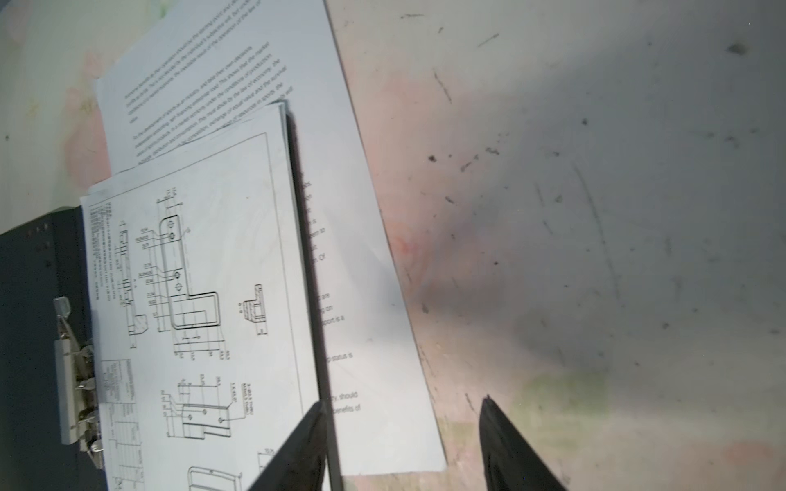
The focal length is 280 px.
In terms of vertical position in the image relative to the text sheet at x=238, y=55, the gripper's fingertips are further down.
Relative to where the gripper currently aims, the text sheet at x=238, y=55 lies 9.7 cm to the left and 11.5 cm up.
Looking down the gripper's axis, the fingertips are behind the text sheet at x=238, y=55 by 14.4 cm.
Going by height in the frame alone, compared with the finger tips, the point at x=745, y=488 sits lower.
